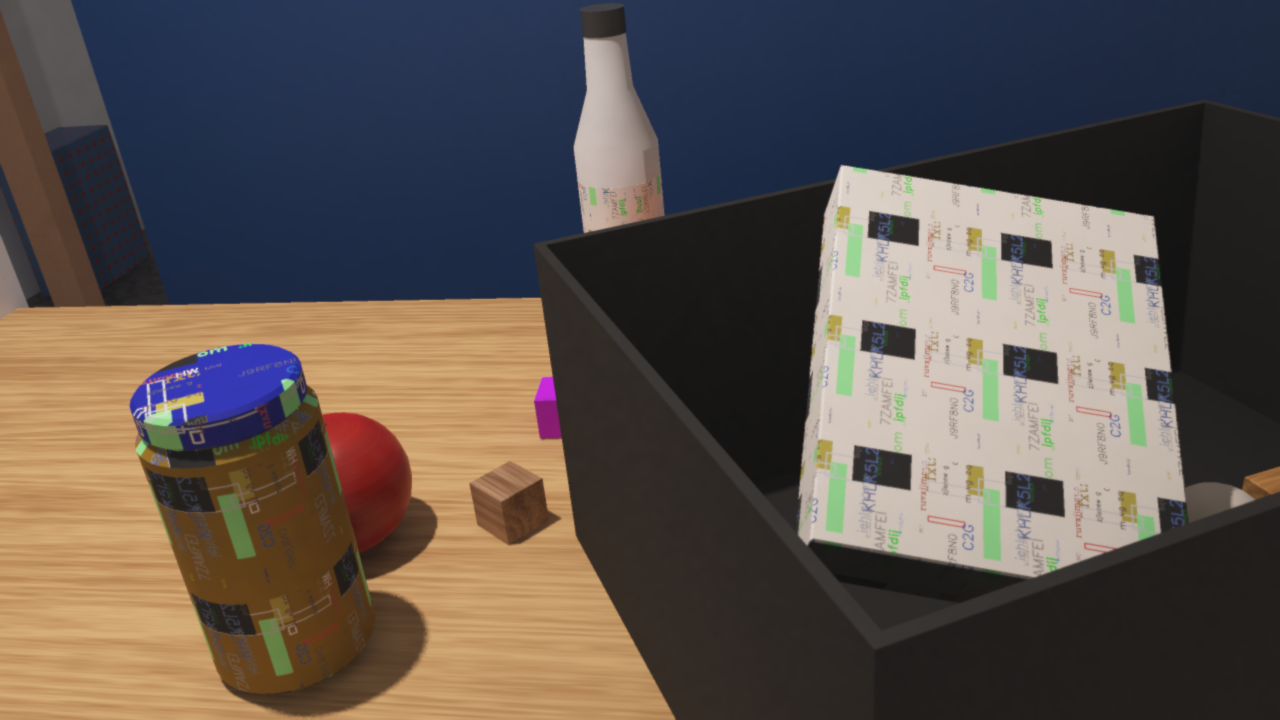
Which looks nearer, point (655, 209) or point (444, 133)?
point (655, 209)

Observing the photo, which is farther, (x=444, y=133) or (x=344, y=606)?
(x=444, y=133)

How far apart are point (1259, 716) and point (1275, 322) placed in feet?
1.137

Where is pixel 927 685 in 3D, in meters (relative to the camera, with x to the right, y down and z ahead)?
(0.069, 0.079, 0.256)

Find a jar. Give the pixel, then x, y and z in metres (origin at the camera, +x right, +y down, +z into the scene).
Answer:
(255, 515), at (-0.160, 0.065, 0.440)

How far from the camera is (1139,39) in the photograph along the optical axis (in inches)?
36.16

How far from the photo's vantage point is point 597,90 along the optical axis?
721mm

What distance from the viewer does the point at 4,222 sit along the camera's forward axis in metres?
3.342

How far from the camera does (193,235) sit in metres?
1.156

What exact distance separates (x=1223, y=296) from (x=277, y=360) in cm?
52.6

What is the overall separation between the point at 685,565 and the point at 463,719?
5.97 inches

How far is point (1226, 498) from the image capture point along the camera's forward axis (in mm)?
403

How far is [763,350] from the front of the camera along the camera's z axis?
1.848 ft

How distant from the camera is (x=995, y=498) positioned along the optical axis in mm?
359

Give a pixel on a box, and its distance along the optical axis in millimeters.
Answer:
(983,388), 381 millimeters

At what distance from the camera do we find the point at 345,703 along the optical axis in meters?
0.480

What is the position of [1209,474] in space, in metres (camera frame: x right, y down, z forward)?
(0.306, 0.061, 0.568)

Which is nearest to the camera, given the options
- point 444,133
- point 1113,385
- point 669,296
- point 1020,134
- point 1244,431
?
point 1113,385

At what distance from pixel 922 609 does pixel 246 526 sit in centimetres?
30.5
